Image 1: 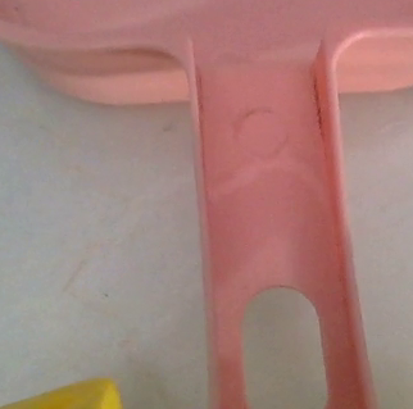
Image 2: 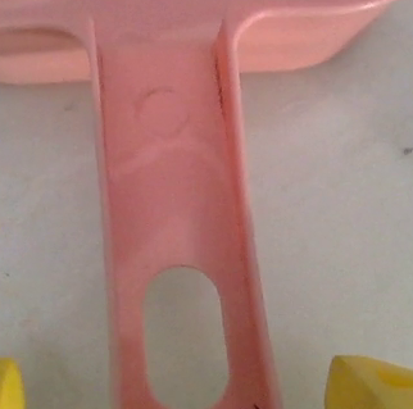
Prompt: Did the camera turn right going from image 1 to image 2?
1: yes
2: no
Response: 1: yes

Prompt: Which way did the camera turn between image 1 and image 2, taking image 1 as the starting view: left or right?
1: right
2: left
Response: 1: right

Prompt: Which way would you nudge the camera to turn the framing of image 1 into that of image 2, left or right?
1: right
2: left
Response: 1: right

